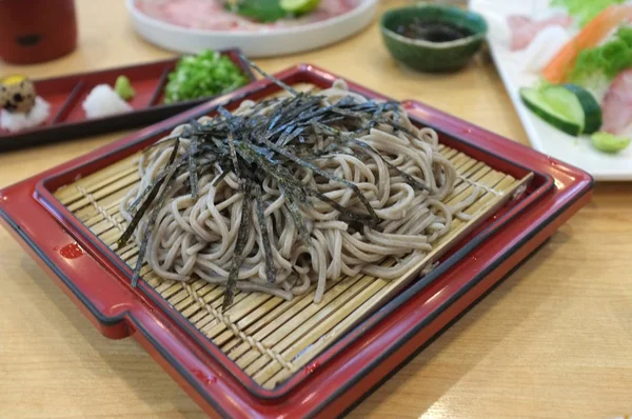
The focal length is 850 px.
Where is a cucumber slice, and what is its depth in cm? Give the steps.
Pixel: (555, 107)
Opposite edges: (520, 88), (583, 123)
Apparent size = √((583 - 520)² + (123 - 88)²) = 72 px
True size ≈ 4.3 cm
Distance = focal length · true size / apparent size = 850 · 4.3 / 72 = 50.8 cm
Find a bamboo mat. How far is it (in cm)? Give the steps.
Pixel: (261, 314)
Opposite edges: (63, 204), (522, 187)
Apparent size = √((522 - 63)² + (204 - 187)²) = 459 px
True size ≈ 20.6 cm
Distance = focal length · true size / apparent size = 850 · 20.6 / 459 = 38.1 cm
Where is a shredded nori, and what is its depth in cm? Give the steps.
Pixel: (269, 160)
Opposite edges: (117, 242), (397, 118)
Apparent size = √((397 - 117)² + (242 - 118)²) = 306 px
True size ≈ 15.1 cm
Distance = focal length · true size / apparent size = 850 · 15.1 / 306 = 41.9 cm
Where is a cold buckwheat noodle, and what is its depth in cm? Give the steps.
Pixel: (330, 235)
Opposite edges: (137, 238), (475, 191)
Apparent size = √((475 - 137)² + (238 - 191)²) = 341 px
True size ≈ 16.0 cm
Distance = focal length · true size / apparent size = 850 · 16.0 / 341 = 39.9 cm
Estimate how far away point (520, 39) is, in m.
0.598
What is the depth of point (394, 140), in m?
0.429
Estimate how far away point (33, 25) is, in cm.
61.2
